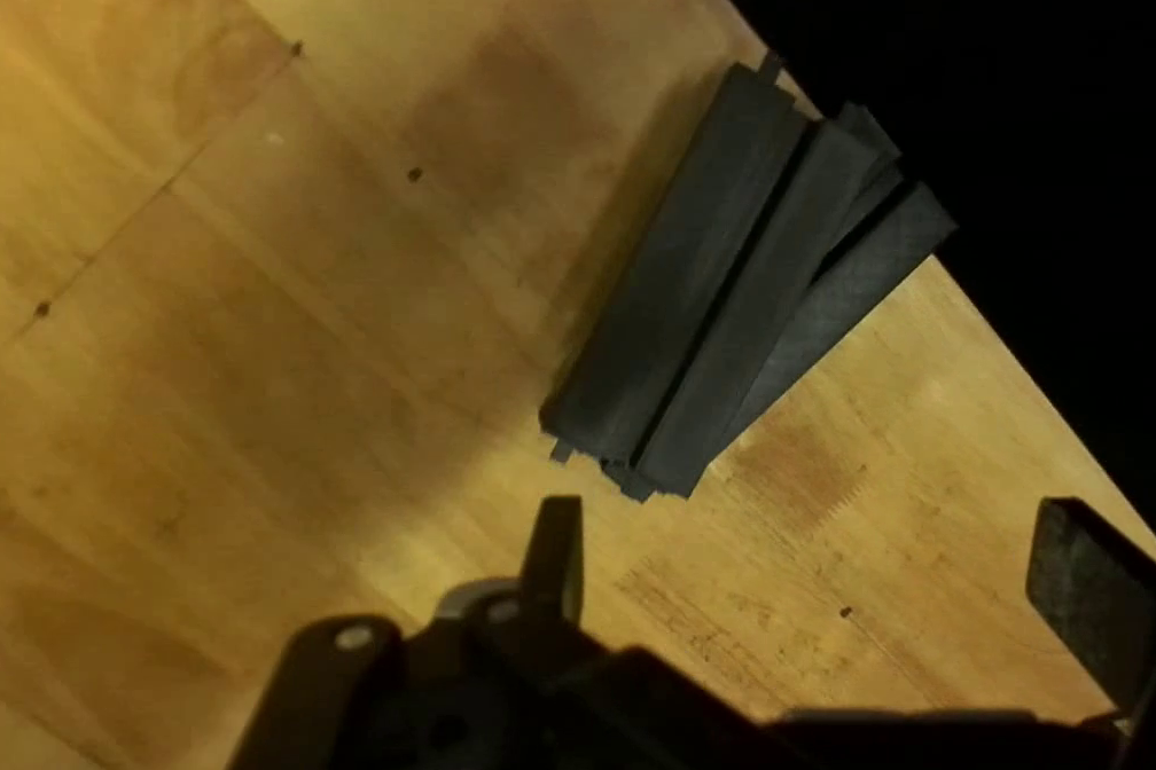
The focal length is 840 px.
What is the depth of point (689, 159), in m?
0.34
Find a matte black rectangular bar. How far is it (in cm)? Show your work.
Location: (599, 413)
Endpoints: (578, 450), (777, 88)
Apparent span = sqrt((777 - 578)^2 + (450 - 88)^2) = 413 px
Actual span: about 16.8 cm
Distance = focal length * actual span / apparent span = 840 * 16.8 / 413 = 34.2 cm
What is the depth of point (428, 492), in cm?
39.0
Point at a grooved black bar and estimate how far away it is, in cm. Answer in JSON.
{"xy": [900, 241], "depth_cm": 35.3}
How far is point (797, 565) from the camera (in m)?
0.43
